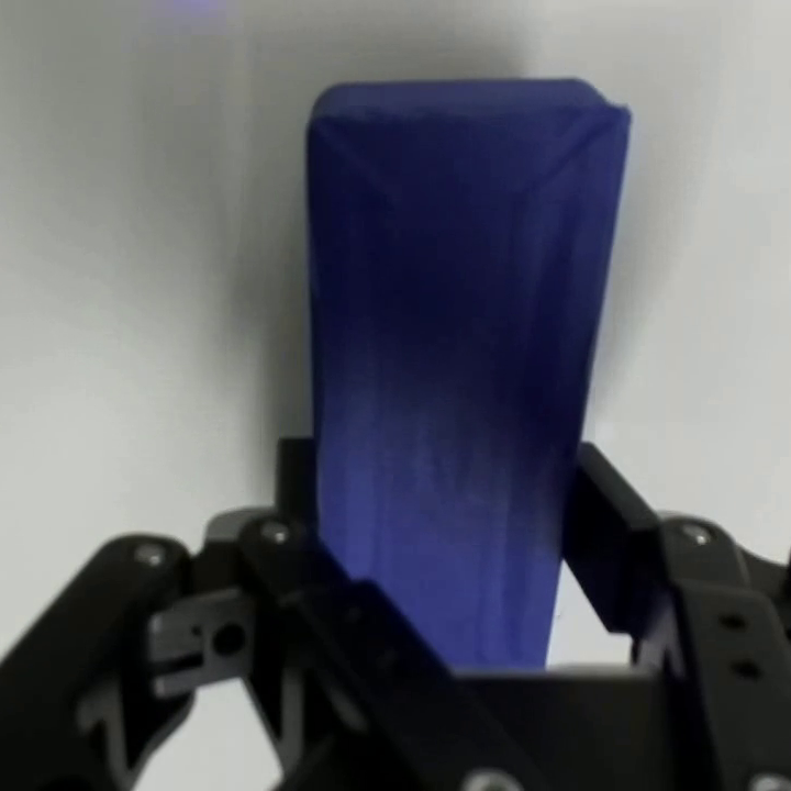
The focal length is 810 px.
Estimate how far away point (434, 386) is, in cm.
14.7
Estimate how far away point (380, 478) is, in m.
0.154
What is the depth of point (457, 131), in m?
0.129
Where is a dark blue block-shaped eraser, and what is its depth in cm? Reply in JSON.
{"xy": [461, 168], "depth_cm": 13.1}
